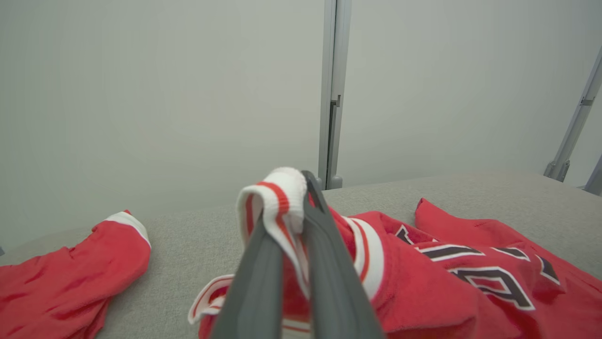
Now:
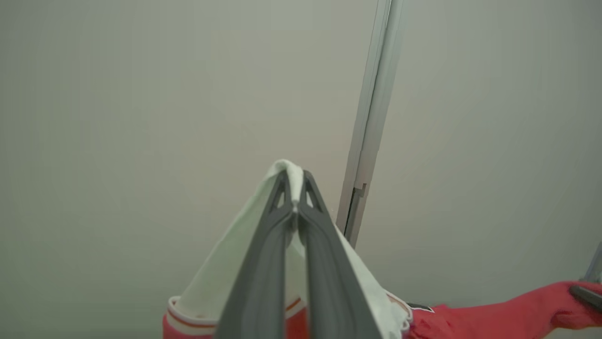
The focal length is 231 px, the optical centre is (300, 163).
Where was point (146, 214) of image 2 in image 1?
[171, 127]
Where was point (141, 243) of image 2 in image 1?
[173, 150]
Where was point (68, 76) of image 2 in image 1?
[88, 27]
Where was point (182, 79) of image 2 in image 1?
[172, 16]
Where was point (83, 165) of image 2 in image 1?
[118, 96]
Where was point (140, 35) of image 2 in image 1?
out of view
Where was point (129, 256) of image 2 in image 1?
[166, 160]
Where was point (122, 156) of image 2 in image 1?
[143, 85]
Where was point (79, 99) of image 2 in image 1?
[101, 45]
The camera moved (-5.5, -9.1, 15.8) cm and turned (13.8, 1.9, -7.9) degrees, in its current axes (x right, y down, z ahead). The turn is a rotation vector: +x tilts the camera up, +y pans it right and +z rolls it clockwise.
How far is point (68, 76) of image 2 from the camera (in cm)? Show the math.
Same point in image 1: (88, 27)
Lens distortion: too large to triangulate
Estimated depth ≈ 35.1 cm
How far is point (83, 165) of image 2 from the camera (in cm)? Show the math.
Same point in image 1: (118, 96)
Lens distortion: too large to triangulate
Estimated depth ≈ 38.1 cm
